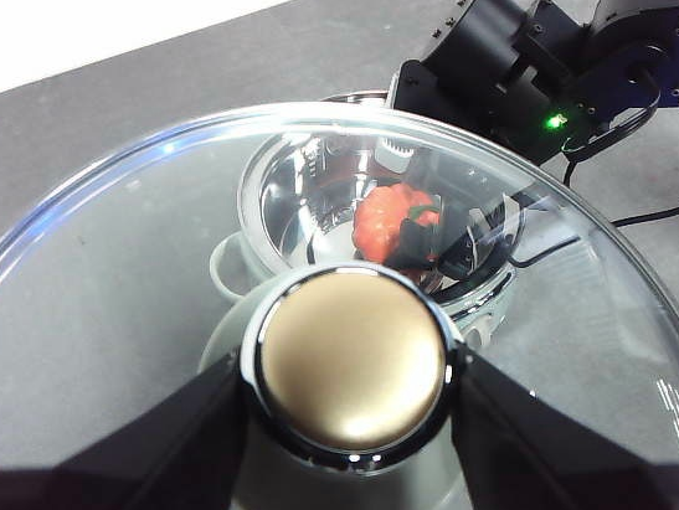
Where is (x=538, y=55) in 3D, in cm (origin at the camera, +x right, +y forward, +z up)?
(10.9, 30.7, 11.0)

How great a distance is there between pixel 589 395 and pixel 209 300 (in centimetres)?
35.0

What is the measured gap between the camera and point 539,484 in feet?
0.26

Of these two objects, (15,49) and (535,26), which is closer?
(535,26)

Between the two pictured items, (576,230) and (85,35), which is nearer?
(576,230)

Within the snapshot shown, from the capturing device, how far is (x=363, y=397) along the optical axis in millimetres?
105

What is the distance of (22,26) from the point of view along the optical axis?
690 mm

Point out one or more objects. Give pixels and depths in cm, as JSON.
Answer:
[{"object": "lid", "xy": [130, 271], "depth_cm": 49.7}]

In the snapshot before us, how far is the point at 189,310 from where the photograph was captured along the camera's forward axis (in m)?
0.54

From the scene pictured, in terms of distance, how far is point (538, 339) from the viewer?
0.52m

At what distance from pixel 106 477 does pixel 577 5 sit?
95.2 centimetres

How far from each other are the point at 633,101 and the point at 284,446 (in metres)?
0.29

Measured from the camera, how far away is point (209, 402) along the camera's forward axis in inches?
3.93

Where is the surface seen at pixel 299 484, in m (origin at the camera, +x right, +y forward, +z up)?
(-0.008, 0.113, -0.046)

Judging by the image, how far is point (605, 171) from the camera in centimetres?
66.0

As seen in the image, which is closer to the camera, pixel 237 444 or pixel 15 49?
pixel 237 444

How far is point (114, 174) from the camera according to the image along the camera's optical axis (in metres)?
0.18

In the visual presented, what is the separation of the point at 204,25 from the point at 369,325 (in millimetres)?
806
